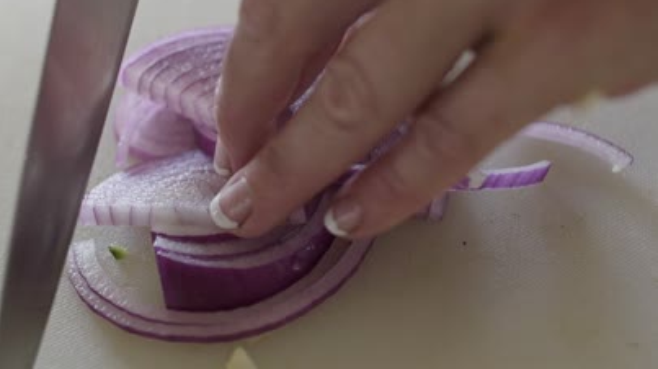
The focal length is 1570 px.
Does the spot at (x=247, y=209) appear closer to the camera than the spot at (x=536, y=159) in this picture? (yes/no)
Yes
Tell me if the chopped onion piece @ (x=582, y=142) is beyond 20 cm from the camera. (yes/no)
Yes
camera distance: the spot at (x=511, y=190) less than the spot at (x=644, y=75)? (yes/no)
No
